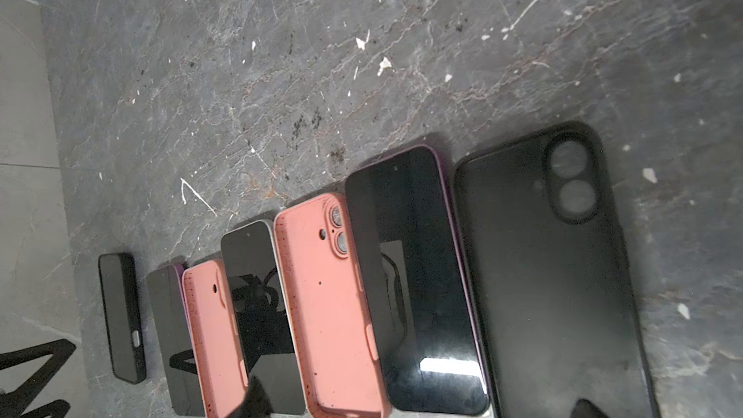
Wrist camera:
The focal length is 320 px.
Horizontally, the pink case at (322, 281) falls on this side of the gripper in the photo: left
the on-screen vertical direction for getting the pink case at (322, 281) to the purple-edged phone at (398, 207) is up
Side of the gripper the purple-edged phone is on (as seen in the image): left
